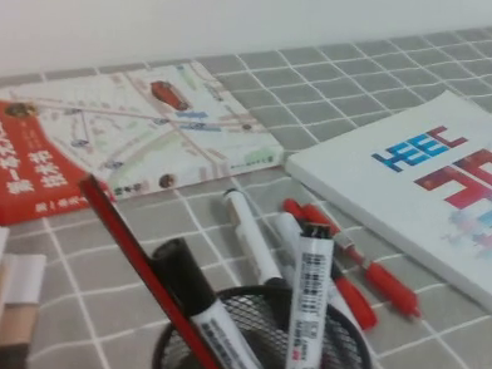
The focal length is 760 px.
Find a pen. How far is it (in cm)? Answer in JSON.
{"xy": [175, 265], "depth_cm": 31.4}
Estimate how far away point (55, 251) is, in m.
0.505
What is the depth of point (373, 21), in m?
0.883
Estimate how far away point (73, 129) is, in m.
0.607
